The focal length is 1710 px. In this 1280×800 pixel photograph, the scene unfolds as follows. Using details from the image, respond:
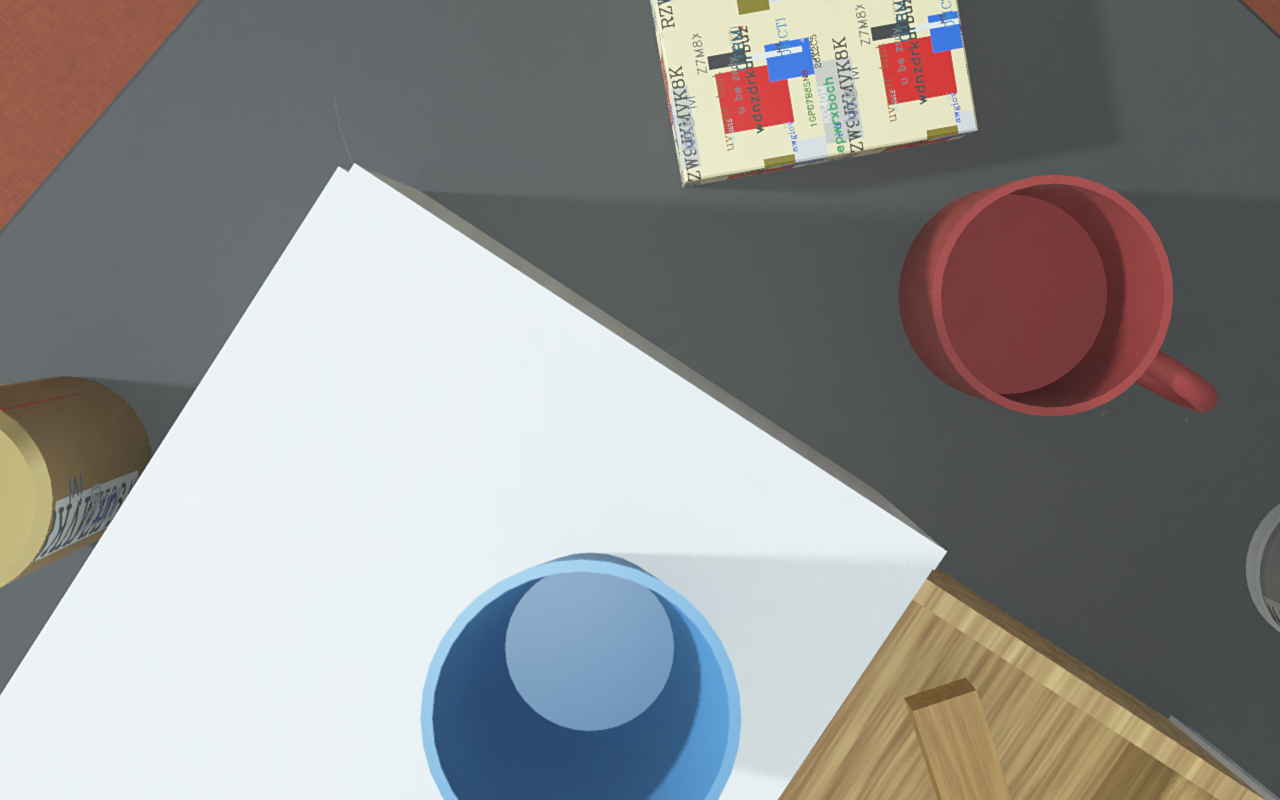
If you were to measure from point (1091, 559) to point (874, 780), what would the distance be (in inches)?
4.79

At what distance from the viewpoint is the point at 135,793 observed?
0.520 metres

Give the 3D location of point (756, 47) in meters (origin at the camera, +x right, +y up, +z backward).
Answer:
(0.042, 0.128, -0.619)

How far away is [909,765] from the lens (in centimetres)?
66.8

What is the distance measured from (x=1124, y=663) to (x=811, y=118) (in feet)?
0.818

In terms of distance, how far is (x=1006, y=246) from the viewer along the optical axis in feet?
2.163

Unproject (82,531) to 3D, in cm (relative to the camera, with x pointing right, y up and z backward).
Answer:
(-19.4, -4.6, -59.5)

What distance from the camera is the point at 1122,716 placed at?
0.555 metres

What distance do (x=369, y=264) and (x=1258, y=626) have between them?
38.6 cm

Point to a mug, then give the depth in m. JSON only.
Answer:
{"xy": [1045, 299], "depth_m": 0.661}

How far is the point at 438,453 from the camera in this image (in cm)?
51.3

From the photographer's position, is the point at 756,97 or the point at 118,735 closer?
the point at 118,735

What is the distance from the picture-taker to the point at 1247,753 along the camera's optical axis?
67.8 centimetres

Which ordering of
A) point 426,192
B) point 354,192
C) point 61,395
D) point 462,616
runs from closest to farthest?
point 462,616 < point 354,192 < point 61,395 < point 426,192

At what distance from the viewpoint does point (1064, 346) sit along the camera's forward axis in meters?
0.662

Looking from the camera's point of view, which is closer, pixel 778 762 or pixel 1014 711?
pixel 778 762

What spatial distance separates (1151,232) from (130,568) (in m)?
0.354

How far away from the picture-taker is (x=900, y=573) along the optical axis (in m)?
0.516
